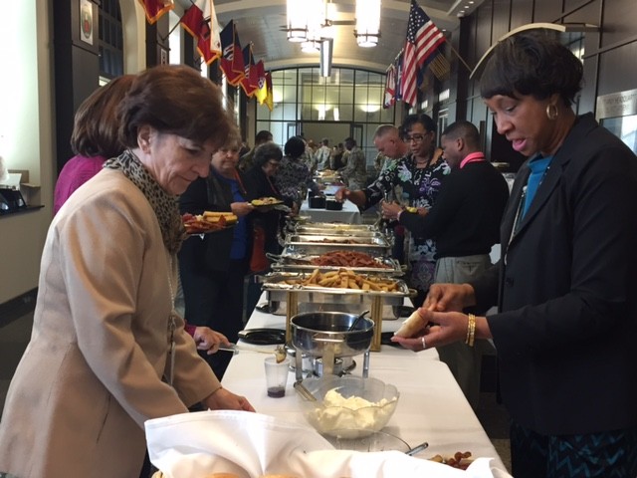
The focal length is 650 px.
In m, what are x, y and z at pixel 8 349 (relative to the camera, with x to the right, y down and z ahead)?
(-1.98, 0.70, 4.15)

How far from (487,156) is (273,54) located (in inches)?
433

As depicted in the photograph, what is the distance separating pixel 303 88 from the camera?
70.1ft

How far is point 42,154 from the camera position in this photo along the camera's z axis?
214 inches

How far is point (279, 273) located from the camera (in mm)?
2562

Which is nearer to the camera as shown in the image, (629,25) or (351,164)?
(629,25)

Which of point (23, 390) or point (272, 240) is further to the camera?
point (272, 240)

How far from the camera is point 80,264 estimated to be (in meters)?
1.14

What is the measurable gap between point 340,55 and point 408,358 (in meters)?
16.9

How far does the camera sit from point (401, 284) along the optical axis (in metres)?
2.44

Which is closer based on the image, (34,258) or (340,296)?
(340,296)

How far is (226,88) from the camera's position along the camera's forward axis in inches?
587

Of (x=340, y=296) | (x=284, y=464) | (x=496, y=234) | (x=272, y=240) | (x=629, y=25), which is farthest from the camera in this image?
(x=272, y=240)

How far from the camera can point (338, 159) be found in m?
14.1

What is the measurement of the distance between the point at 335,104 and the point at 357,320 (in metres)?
20.4

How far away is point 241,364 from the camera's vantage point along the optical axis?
77.4 inches

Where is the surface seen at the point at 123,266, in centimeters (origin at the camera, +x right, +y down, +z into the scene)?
(-35, 5, 116)

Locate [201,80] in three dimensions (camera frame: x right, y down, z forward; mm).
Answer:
(-228, -309, 1266)

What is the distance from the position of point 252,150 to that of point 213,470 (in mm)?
5425

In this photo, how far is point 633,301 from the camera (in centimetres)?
131

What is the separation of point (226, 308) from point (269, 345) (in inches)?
69.1

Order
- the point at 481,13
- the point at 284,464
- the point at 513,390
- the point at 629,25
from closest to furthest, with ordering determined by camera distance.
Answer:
the point at 284,464 < the point at 513,390 < the point at 629,25 < the point at 481,13

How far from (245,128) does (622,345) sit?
19.0m
